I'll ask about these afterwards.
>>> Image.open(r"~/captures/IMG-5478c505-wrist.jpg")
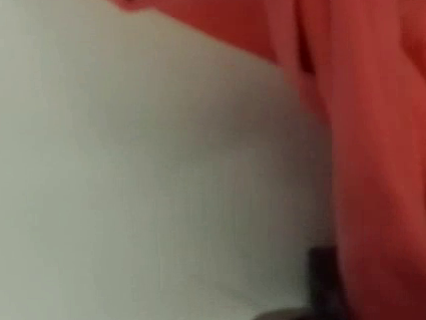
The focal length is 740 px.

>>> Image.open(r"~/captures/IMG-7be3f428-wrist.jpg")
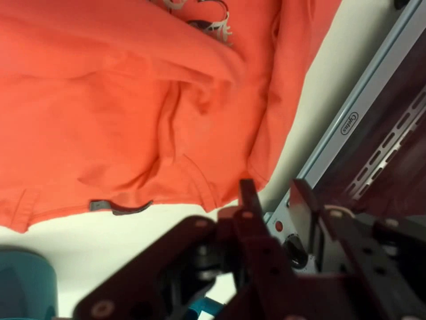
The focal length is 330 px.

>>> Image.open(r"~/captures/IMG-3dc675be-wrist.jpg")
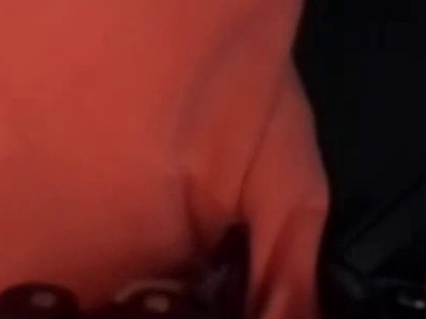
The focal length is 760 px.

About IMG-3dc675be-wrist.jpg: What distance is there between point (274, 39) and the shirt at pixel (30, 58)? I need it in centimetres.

4.6 cm.

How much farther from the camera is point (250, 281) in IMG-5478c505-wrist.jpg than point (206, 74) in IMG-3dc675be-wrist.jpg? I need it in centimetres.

3.0 cm.

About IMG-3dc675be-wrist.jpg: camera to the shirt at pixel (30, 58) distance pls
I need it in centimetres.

13.9 cm.

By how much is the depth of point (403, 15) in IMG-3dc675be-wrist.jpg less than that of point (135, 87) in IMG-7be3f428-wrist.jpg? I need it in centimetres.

9.9 cm.

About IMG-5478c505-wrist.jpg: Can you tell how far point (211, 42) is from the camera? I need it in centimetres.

16.6 cm.

